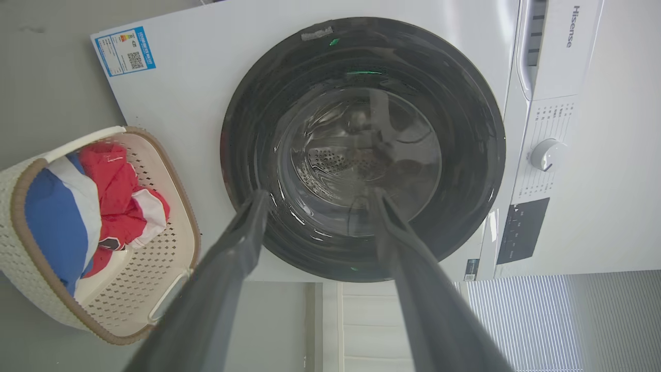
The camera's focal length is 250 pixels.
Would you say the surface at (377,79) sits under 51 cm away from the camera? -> Yes
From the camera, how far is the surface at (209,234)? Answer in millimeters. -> Around 599 mm
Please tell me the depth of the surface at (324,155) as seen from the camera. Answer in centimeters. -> Around 52.6 cm
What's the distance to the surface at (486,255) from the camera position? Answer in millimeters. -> Around 530 mm
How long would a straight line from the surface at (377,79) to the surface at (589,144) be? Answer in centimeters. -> Around 40.6 cm
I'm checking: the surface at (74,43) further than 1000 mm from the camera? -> No
